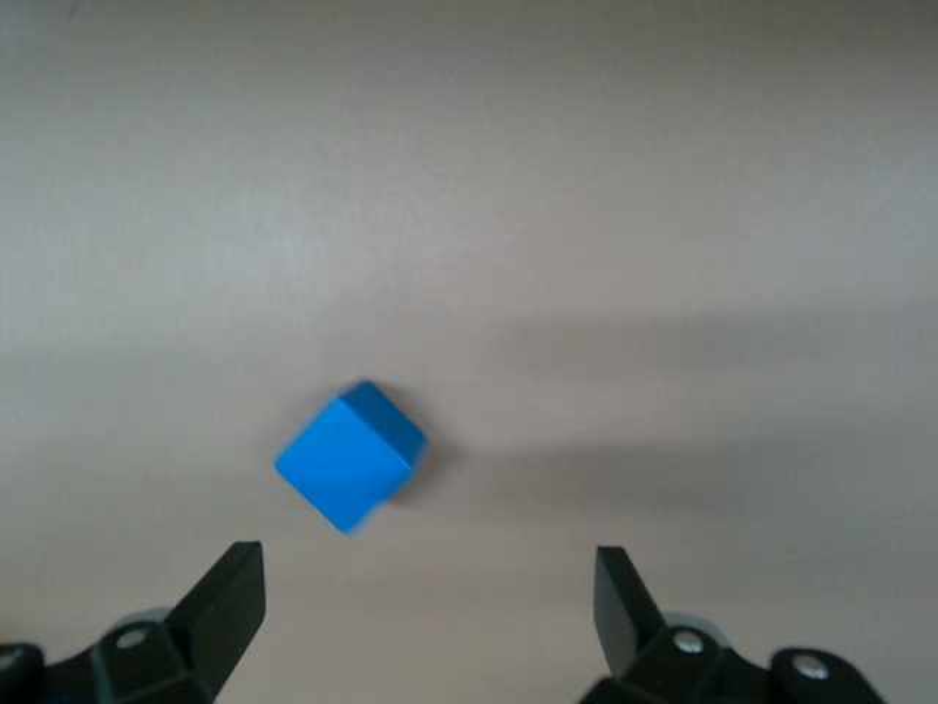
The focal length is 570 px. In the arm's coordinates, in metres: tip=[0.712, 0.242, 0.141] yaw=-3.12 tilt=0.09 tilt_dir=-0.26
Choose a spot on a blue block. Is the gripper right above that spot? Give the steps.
Blue block: pixel (359, 448)
Where the gripper would land: (472, 437)
Offset right in the picture ≈ -0.050 m
Offset up in the picture ≈ 0.008 m
Picture right, in the arm's axes = (cos(yaw), sin(yaw)) = (cos(-3.12), sin(-3.12)) = (-1.000, -0.022)
Picture up, in the arm's axes = (-sin(yaw), cos(yaw)) = (0.022, -1.000)
Move = offset right × picture right + offset up × picture up = -0.050 × (-1.000, -0.022) + 0.008 × (0.022, -1.000) = (0.050, -0.007) m
Goal = tip + move = (0.712, 0.242) + (0.050, -0.007) = (0.762, 0.235) m
Length of the move = √(0.050² + (-0.007)²) = 0.050 m
Lined up (within 0.02 m)? 0.050 ≥ 0.02, so no
